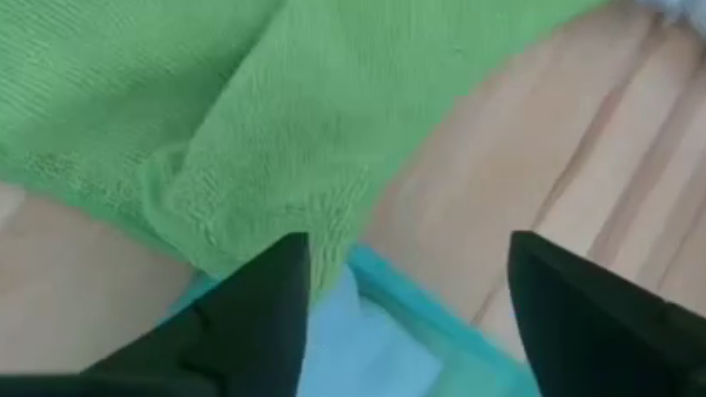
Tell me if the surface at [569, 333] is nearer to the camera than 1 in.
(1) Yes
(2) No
2
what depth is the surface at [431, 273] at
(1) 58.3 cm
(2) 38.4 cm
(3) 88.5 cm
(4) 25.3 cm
4
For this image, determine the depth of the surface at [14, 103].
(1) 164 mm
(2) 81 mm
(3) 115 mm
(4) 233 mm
1
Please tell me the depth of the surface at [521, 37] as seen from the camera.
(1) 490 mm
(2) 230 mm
2
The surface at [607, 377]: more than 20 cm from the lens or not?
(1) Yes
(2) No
2
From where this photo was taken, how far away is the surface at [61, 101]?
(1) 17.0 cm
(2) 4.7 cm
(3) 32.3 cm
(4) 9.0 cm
1
